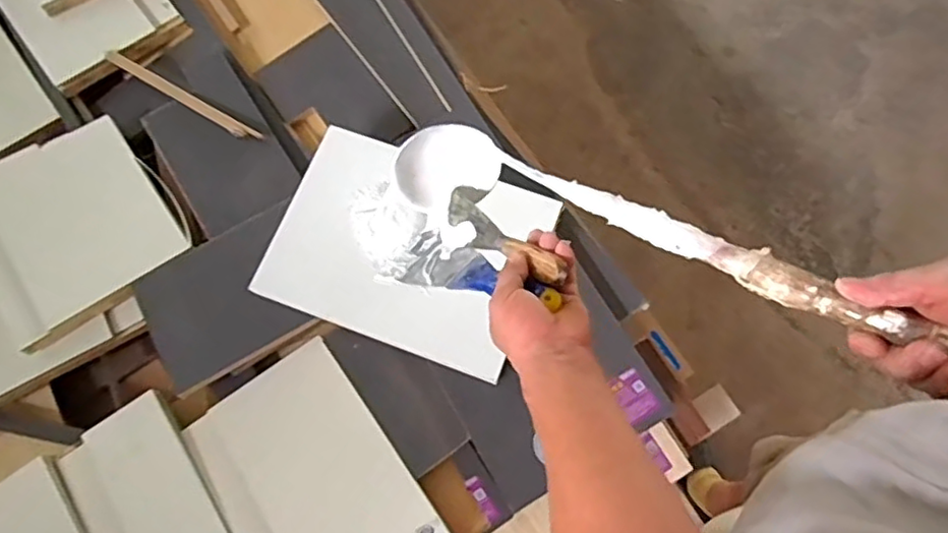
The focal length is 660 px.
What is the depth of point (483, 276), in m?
0.636
